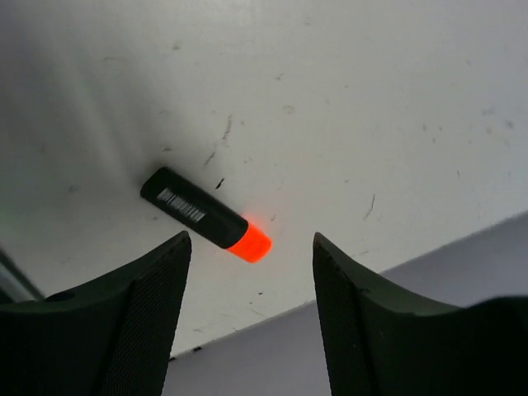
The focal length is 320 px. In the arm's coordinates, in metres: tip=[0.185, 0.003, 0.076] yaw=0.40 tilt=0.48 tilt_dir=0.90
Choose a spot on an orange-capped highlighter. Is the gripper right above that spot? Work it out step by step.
Orange-capped highlighter: at (184, 201)
Where the gripper would land: (208, 167)
Error right in the picture ~ -0.019 m
Error up in the picture ~ -0.014 m
Picture right, in the arm's axes = (cos(yaw), sin(yaw)) = (cos(0.40), sin(0.40)) = (0.921, 0.389)
Picture up, in the arm's axes = (-sin(yaw), cos(yaw)) = (-0.389, 0.921)
Move = error right * picture right + error up * picture up = -0.019 * (0.921, 0.389) + (-0.014) * (-0.389, 0.921) = (-0.012, -0.020) m
Target = tip + move = (0.185, 0.003) + (-0.012, -0.020) = (0.173, -0.017) m
Distance to move = sqrt((-0.012)**2 + (-0.020)**2) = 0.023 m
Lined up (within 0.02 m)? 0.023 >= 0.02, so no
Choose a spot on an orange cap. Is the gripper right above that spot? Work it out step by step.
Orange cap: at (253, 245)
Where the gripper would land: (208, 167)
Error right in the picture ~ 0.024 m
Error up in the picture ~ -0.067 m
Picture right, in the arm's axes = (cos(yaw), sin(yaw)) = (cos(0.40), sin(0.40)) = (0.921, 0.389)
Picture up, in the arm's axes = (-sin(yaw), cos(yaw)) = (-0.389, 0.921)
Move = error right * picture right + error up * picture up = 0.024 * (0.921, 0.389) + (-0.067) * (-0.389, 0.921) = (0.048, -0.052) m
Target = tip + move = (0.185, 0.003) + (0.048, -0.052) = (0.233, -0.049) m
Distance to move = sqrt(0.048**2 + (-0.052)**2) = 0.071 m
Lined up (within 0.02 m)? 0.071 >= 0.02, so no
